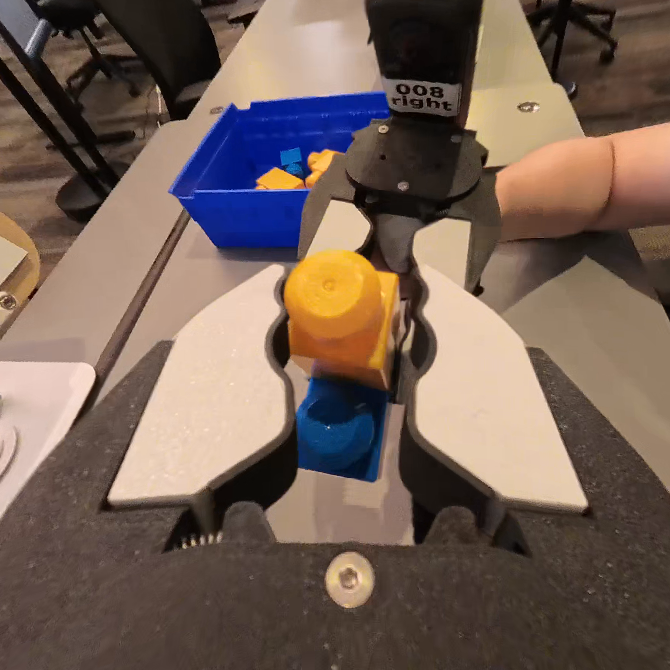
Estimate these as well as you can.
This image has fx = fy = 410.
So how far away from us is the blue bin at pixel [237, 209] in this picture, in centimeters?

47.3 centimeters.

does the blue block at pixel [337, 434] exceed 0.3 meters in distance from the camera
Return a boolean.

False

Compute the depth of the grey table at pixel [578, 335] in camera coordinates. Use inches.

15.2 inches.

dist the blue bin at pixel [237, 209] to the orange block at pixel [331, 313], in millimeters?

410 millimeters.

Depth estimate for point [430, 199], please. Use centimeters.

19.5 centimeters.

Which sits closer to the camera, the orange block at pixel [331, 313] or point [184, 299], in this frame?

The orange block at pixel [331, 313].

